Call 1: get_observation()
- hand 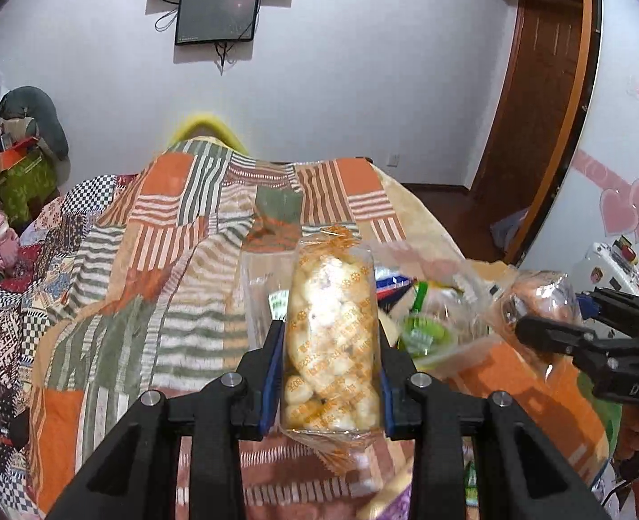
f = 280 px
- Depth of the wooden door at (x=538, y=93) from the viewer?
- Roughly 47.8 in.
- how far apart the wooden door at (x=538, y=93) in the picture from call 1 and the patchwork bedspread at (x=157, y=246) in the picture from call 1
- 91.7 in
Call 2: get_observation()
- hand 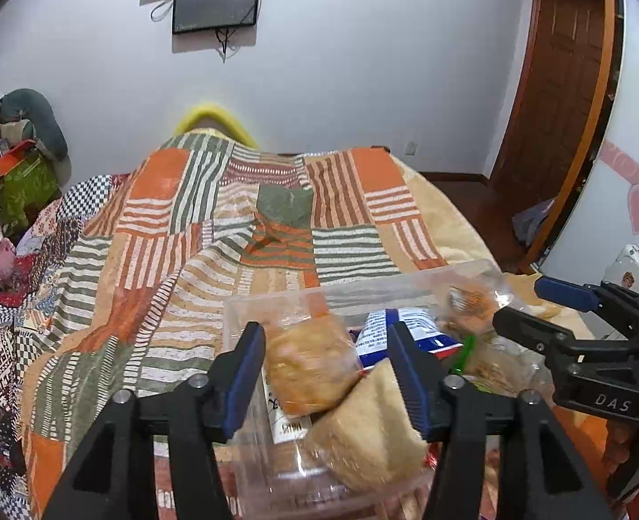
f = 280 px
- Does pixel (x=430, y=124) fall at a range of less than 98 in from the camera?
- yes
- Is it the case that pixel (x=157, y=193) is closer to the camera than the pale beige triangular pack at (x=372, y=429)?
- no
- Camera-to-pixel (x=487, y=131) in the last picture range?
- It's 67.9 in away.
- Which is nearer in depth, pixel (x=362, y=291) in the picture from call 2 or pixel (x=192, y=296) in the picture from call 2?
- Pixel (x=362, y=291) in the picture from call 2, by the look of it.
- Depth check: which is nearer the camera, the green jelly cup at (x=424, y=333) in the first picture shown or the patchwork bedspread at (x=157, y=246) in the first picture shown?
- The green jelly cup sits closer.
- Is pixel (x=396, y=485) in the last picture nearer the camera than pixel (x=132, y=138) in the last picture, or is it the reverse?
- Pixel (x=396, y=485) in the last picture is nearer the lens.
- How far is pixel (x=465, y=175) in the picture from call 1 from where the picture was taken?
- I'd estimate 84.3 in.
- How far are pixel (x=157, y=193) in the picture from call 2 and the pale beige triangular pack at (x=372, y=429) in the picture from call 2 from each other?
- That's roughly 22.7 in.
